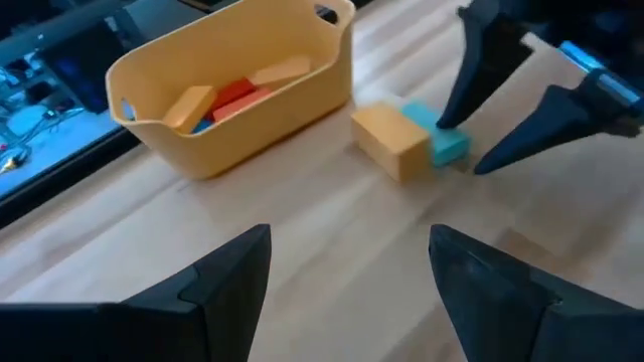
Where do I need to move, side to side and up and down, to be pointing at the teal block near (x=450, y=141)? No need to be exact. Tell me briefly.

Slide 8cm right and 1cm up.

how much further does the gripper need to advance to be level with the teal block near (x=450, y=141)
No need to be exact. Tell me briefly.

Close to 13cm.

